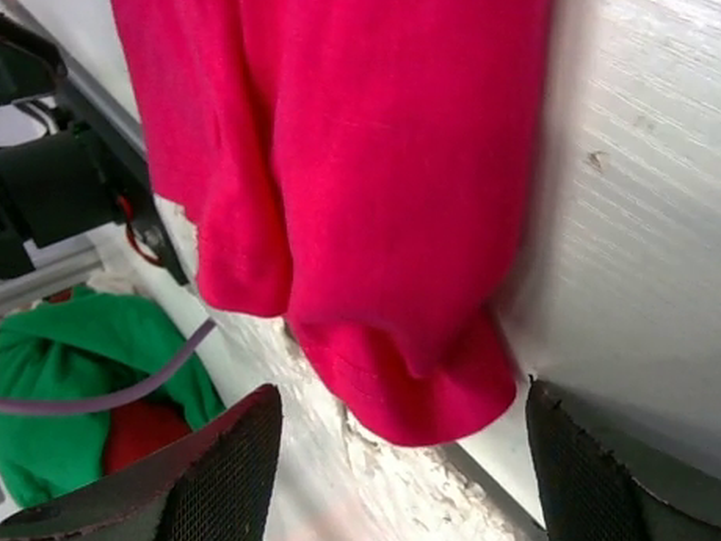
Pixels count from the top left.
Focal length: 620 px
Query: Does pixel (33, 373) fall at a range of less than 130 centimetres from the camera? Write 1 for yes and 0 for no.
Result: 1
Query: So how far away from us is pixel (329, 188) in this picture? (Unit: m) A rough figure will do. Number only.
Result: 0.13
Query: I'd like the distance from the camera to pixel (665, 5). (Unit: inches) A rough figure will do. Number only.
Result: 3
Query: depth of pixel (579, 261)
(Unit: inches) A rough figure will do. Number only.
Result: 5
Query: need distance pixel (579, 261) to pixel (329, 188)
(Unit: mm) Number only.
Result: 51
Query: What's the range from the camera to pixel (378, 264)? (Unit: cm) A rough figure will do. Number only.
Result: 13
